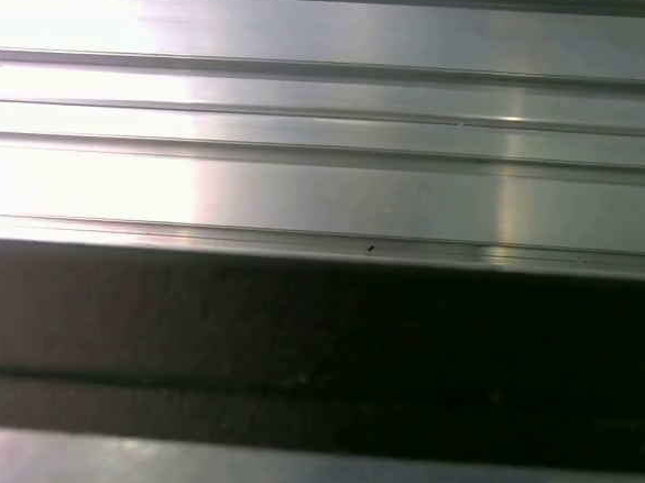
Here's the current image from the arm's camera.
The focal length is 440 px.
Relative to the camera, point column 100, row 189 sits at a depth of 0.213 metres.
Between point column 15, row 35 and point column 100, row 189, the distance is 0.084 metres.
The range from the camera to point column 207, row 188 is 0.212 metres.
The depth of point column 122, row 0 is 0.212 metres.
